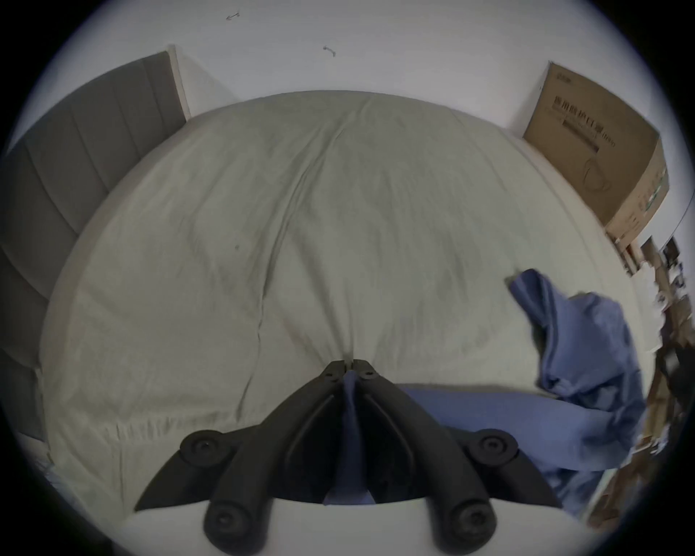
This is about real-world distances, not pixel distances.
* **the spot at (428,335) / the spot at (401,148) distance:** 26 cm
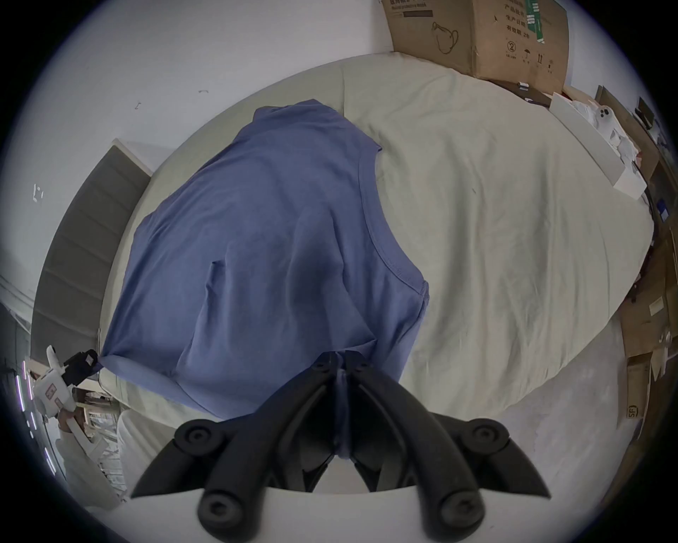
* **the spot at (374,298) / the spot at (230,131) distance:** 62 cm
